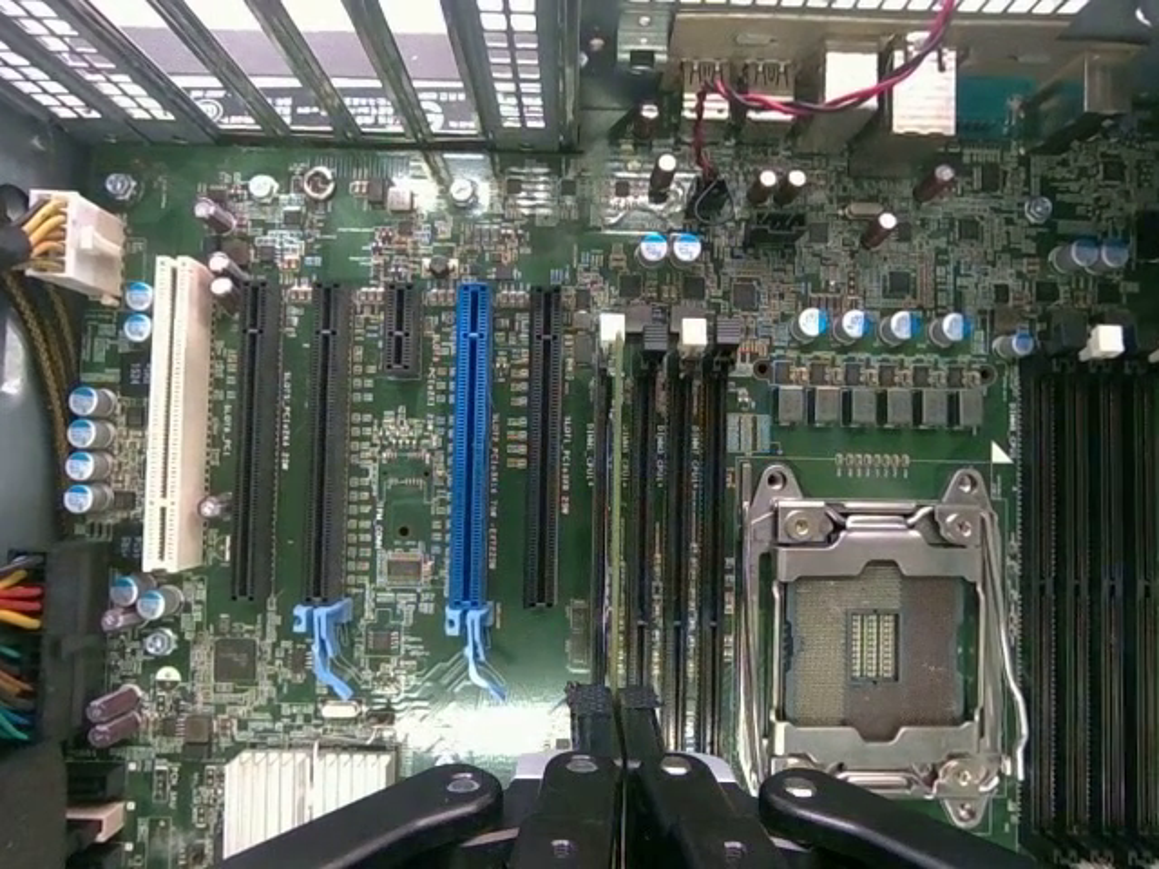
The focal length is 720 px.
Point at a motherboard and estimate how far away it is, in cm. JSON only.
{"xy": [526, 429], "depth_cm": 20.6}
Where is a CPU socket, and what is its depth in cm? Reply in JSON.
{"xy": [875, 632], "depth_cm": 20.3}
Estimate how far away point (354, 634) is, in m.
0.20
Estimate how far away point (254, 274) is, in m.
0.21
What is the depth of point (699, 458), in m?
0.21
